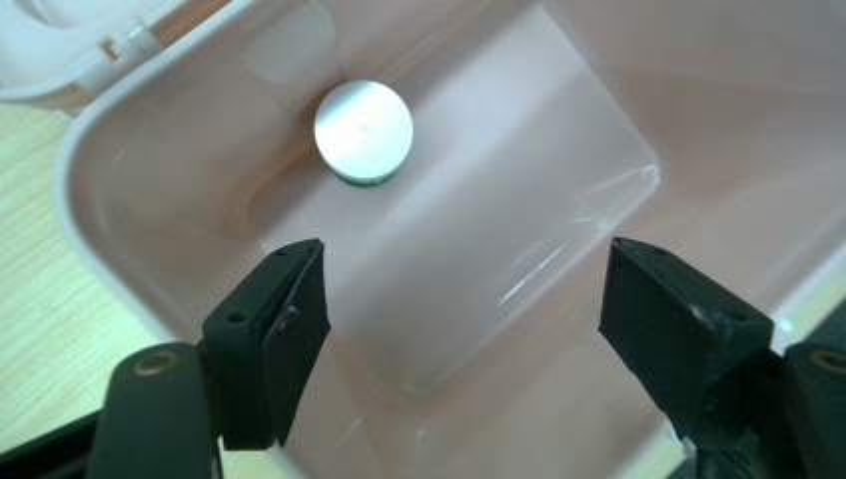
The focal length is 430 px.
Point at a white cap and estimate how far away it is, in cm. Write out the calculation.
Position in the image: (364, 134)
Endpoints: (327, 95), (398, 165)
Apparent span = √((398 − 327)² + (165 − 95)²) = 100 px
Actual span ≈ 4.1 cm
Depth = focal length × actual span / apparent span = 430 × 4.1 / 100 = 17.6 cm
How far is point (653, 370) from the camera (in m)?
0.082
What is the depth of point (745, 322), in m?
0.066
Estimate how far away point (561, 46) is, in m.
0.244
